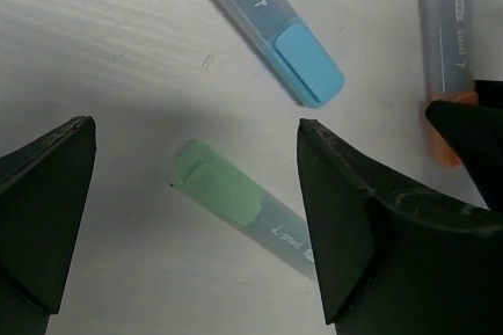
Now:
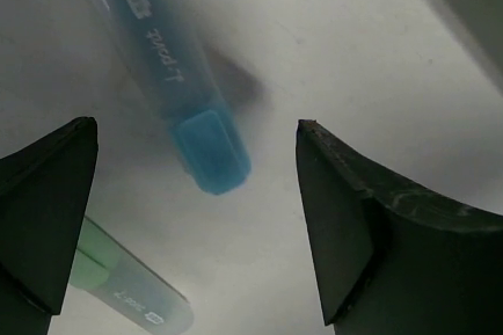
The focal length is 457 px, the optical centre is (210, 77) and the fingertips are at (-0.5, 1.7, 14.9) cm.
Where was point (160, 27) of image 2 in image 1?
out of view
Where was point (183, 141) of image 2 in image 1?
[281, 57]
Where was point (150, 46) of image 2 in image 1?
out of view
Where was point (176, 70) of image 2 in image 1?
out of view
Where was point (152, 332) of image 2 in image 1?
[307, 274]
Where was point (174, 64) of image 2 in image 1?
out of view
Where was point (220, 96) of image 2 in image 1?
[297, 15]
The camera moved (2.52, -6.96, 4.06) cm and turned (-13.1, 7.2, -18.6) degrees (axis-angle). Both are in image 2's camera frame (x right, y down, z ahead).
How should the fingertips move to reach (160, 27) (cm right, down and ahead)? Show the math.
Same point in image 1: out of view, so can't triangulate
Depth ≈ 13.3 cm
Right of the camera = (x - centre x) · depth / focal length = (160 - 210) · 13.3 / 457 = -1.5 cm
Down from the camera = (y - centre y) · depth / focal length = (27 - 77) · 13.3 / 457 = -1.5 cm
Offset = (right, down, depth) - fingertips = (-1.5, -1.5, 13.3) - (-0.5, 1.7, 14.9) = (-1.0, -3.2, -1.6) cm
Is that point where the fingertips would close? no
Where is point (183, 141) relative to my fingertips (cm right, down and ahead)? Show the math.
Same point in image 1: (281, 57)
Lens distortion: small
Without the rotation = (281, 57) rotated by (13.1, -7.2, 18.6) degrees = (245, -33)
Disparity in y = -33 - 141 = -174 px
Pixels from centre = -33 - 77 = -110 px
Depth = (focal length · move down - pixels from centre · move ahead) / disparity = (457 · (-6.96) - (-110) · 4.06) / (-174) = (-3180.72 - (-446.6)) / (-174) = -2734.12 / (-174) = 15.7 cm
Right of the camera = (x - centre x) · depth / focal length = (183 - 210) · 15.7 / 457 = -0.9 cm
Down from the camera = (y - centre y) · depth / focal length = (141 - 77) · 15.7 / 457 = 2.2 cm
Offset = (right, down, depth) - fingertips = (-0.9, 2.2, 15.7) - (-0.5, 1.7, 14.9) = (-0.4, 0.5, 0.8) cm
Is that point where the fingertips would close? yes
